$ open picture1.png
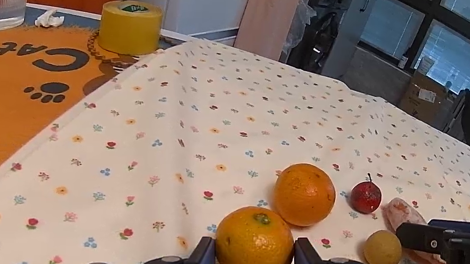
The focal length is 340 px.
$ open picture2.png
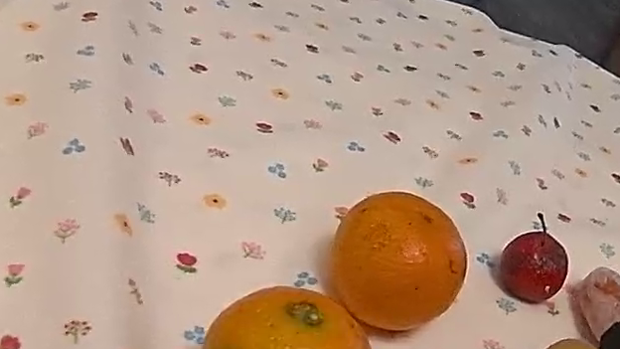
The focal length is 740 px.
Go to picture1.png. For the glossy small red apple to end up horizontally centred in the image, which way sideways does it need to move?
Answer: Left.
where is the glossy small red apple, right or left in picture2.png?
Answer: Right.
